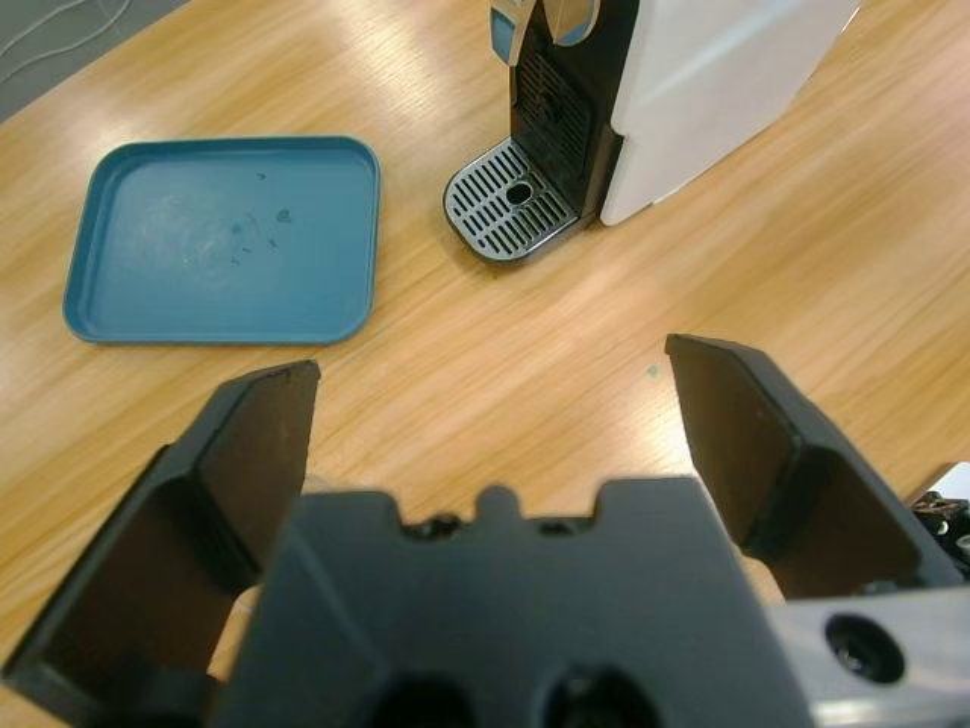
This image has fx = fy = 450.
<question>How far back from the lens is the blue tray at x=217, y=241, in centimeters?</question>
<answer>35.3 cm</answer>
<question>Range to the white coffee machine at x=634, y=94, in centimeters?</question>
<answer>21.0 cm</answer>
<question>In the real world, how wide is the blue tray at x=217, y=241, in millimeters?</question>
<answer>239 mm</answer>
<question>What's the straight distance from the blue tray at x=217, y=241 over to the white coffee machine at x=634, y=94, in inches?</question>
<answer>12.5 in</answer>
